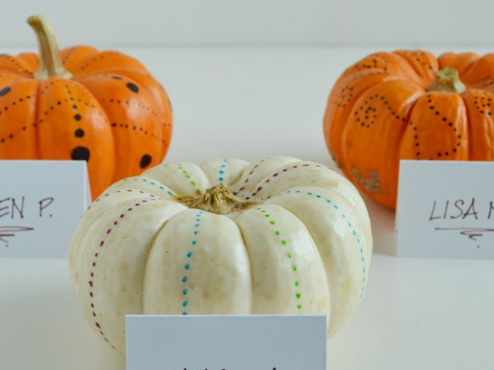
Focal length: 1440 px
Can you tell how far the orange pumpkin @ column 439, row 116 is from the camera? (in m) 0.665
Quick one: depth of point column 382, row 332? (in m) 0.573
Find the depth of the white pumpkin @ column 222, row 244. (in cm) 50.7
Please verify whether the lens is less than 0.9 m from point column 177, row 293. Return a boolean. True
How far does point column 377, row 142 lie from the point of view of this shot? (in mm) 679
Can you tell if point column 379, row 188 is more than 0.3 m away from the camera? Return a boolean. True
